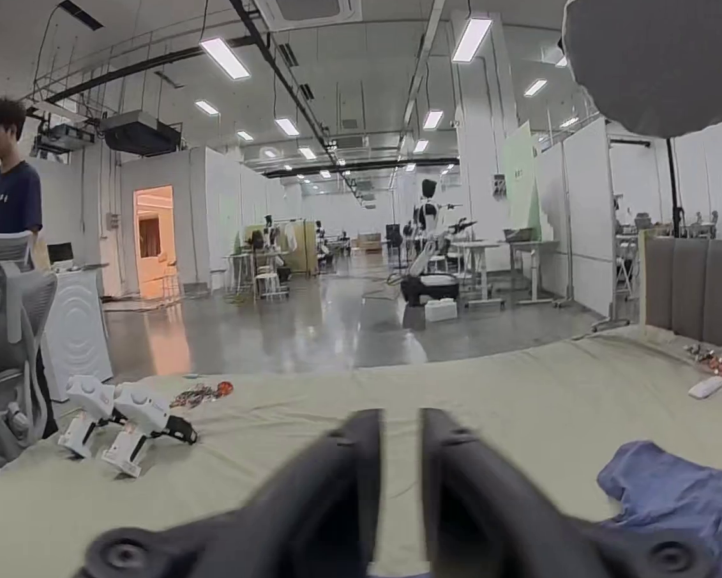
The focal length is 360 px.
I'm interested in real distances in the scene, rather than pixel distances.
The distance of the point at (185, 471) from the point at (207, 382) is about 0.53m.
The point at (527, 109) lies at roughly 6.34m from the camera.
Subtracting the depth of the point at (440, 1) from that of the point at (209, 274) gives 2.83m.
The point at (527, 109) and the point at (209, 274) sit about 7.29m from each other.
